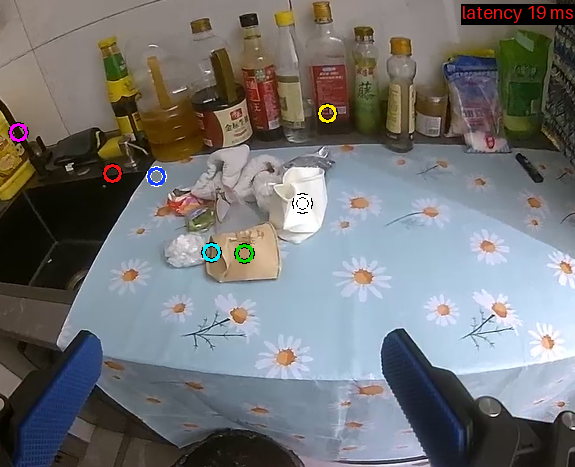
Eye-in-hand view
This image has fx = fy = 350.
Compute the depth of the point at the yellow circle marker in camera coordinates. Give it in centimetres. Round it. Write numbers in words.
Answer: sixty-two centimetres
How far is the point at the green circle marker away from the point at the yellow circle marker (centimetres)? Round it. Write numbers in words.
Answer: thirty-six centimetres
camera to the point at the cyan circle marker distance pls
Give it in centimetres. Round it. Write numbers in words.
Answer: forty-one centimetres
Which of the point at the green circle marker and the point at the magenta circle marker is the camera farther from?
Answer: the point at the magenta circle marker
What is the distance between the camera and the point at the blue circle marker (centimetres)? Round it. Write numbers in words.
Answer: sixty-two centimetres
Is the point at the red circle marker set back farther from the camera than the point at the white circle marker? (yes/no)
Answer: yes
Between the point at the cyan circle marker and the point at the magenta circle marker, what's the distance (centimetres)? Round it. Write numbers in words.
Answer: sixty-three centimetres
